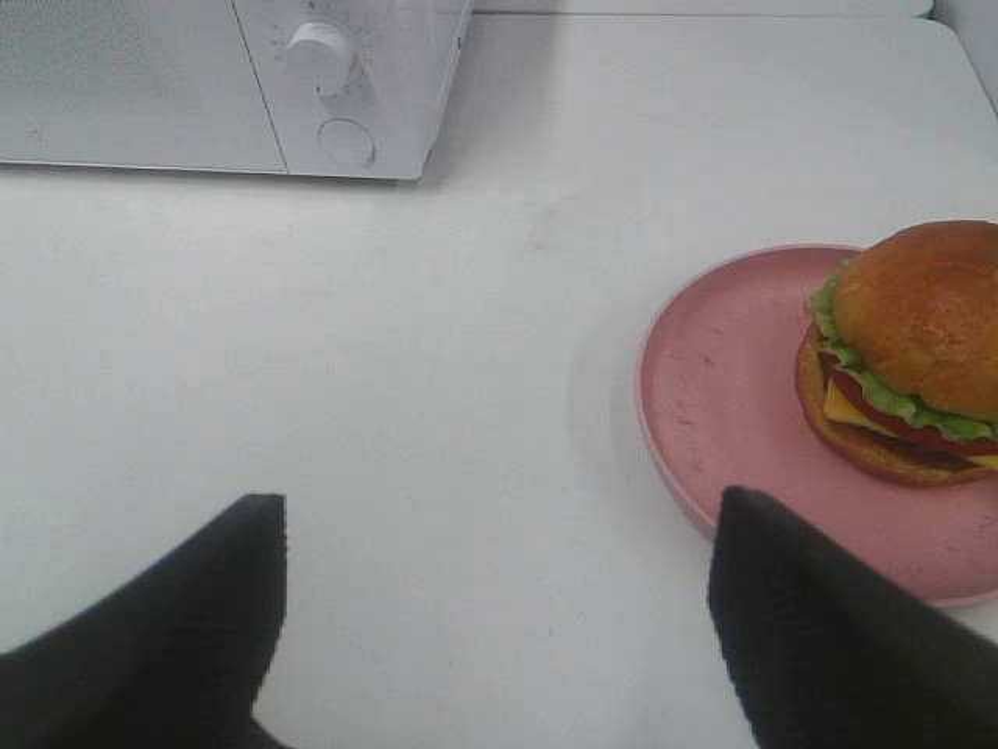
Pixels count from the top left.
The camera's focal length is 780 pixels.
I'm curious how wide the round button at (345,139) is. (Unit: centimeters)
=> 3.3
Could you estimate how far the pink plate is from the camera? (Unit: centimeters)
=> 40.4
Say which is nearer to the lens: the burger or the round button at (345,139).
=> burger
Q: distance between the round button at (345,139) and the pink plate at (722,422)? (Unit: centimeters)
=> 28.0
